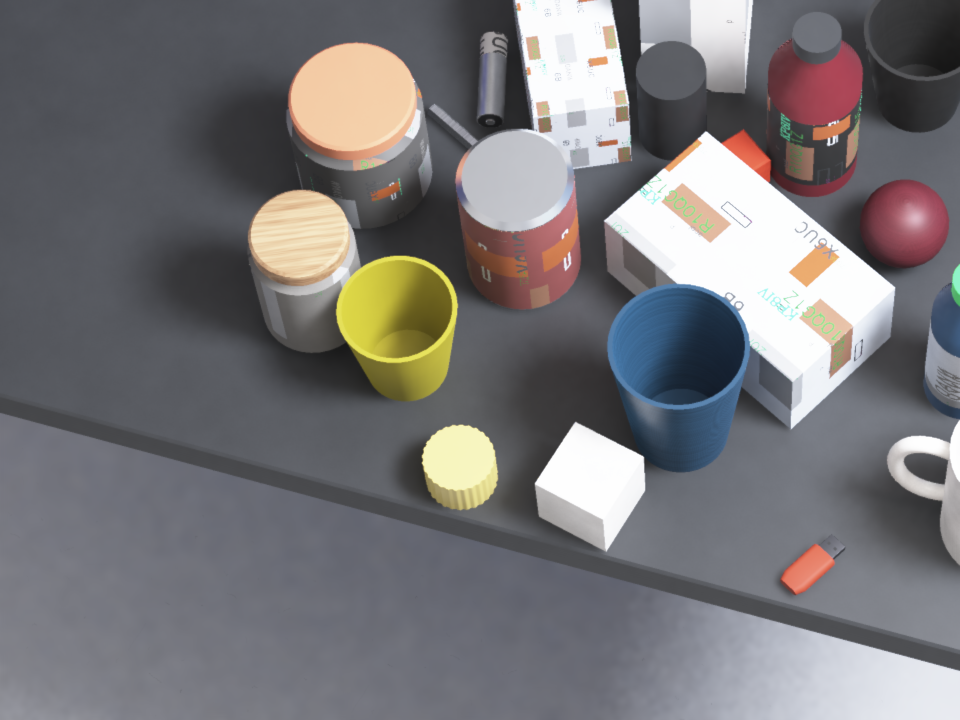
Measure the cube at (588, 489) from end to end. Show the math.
Actual size ≈ 6.3 cm
Edges: (567, 530), (613, 442)
Size in the image = √((613 - 567)² + (530 - 442)²) = 99 px
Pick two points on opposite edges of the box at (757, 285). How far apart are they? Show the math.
Actual size ≈ 17.6 cm
Edges: (643, 186), (854, 369)
Size in the image = √((854 - 643)² + (369 - 186)²) = 279 px
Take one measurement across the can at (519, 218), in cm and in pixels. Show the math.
Actual size ≈ 7.3 cm
Edges: (461, 224), (577, 214)
Size in the image = √((577 - 461)² + (224 - 214)²) = 116 px
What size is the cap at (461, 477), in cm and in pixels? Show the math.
Actual size ≈ 5.3 cm
Edges: (453, 425), (466, 509)
Size in the image = √((466 - 453)² + (509 - 425)²) = 85 px
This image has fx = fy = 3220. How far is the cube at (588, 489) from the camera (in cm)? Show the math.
Distance from the camera = focal length × actual size / size in the image = 3220 × 6.3 / 99 = 204.9 cm
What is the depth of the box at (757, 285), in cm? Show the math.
Distance from the camera = focal length × actual size / size in the image = 3220 × 17.6 / 279 = 203.1 cm
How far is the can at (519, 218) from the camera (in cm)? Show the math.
Distance from the camera = focal length × actual size / size in the image = 3220 × 7.3 / 116 = 202.6 cm
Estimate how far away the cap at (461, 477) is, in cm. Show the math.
Distance from the camera = focal length × actual size / size in the image = 3220 × 5.3 / 85 = 200.8 cm
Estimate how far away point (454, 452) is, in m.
2.000
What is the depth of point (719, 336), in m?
1.971
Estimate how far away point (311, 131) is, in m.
2.032
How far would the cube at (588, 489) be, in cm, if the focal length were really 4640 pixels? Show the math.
Distance from the camera = focal length × actual size / size in the image = 4640 × 6.3 / 99 = 295.3 cm
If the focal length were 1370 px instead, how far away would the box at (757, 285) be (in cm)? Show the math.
Distance from the camera = focal length × actual size / size in the image = 1370 × 17.6 / 279 = 86.4 cm
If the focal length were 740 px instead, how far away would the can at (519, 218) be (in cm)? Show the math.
Distance from the camera = focal length × actual size / size in the image = 740 × 7.3 / 116 = 46.6 cm
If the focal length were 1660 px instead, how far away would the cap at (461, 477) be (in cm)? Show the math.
Distance from the camera = focal length × actual size / size in the image = 1660 × 5.3 / 85 = 103.5 cm
